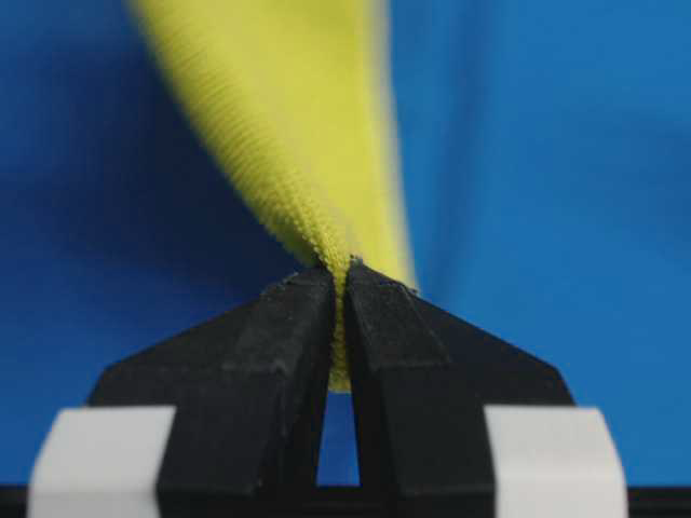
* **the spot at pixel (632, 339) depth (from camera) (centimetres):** 27.1
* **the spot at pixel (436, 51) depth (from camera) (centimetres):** 26.7
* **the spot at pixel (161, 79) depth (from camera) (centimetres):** 25.2
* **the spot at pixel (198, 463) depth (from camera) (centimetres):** 6.5
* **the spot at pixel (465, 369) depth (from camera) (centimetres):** 8.2
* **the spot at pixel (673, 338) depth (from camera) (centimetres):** 27.3
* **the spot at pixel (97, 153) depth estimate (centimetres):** 24.6
